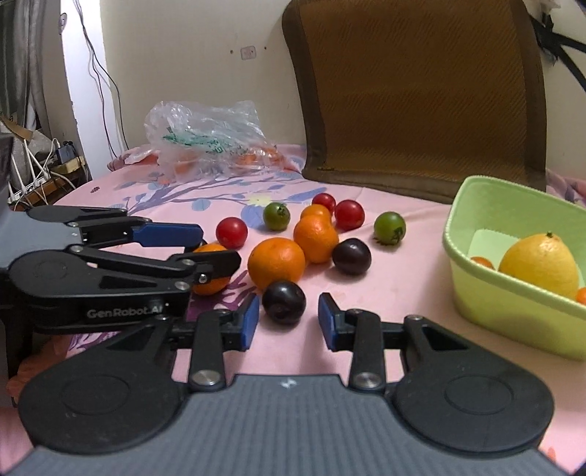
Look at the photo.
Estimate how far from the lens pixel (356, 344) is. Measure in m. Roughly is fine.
About 0.07 meters.

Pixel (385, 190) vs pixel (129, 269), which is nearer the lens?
Pixel (129, 269).

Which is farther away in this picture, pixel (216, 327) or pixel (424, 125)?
I think pixel (424, 125).

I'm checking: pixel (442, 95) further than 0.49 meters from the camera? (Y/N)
N

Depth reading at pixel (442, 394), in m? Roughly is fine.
Roughly 0.05 meters.

